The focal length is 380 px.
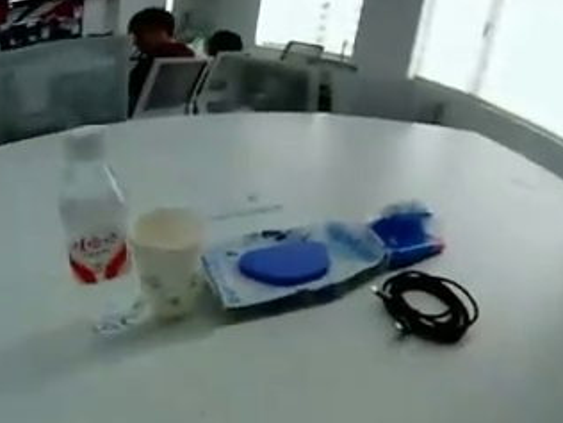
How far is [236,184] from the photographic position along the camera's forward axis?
1.989ft

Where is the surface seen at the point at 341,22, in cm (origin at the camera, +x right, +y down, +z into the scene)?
(50.2, -177.8, 316.9)

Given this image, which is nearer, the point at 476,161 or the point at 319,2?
the point at 476,161

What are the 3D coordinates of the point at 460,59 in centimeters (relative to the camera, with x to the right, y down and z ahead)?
(124.4, -116.7, 238.1)

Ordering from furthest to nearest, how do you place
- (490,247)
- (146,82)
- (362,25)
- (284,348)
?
(362,25) → (146,82) → (490,247) → (284,348)

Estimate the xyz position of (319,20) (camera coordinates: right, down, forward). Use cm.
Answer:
(33.2, -190.7, 339.0)

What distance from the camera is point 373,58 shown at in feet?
9.60

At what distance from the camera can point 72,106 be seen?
981mm

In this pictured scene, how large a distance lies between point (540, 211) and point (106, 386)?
89.0 centimetres

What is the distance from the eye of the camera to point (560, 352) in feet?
1.07

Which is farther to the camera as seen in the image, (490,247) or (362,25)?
(362,25)

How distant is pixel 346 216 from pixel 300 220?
0.07 meters

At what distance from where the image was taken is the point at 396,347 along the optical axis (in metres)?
0.32

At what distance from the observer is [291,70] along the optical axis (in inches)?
68.30

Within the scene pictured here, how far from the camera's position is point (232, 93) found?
193.8 cm

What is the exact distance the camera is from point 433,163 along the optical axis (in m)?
0.85

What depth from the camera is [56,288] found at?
35.7 centimetres

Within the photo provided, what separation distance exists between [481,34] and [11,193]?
273.1 centimetres

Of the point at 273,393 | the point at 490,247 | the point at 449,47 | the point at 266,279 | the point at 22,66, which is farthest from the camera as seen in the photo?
the point at 449,47

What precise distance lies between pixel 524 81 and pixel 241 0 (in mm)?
3658

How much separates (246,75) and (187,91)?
1.183ft

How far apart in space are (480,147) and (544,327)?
37.23 inches
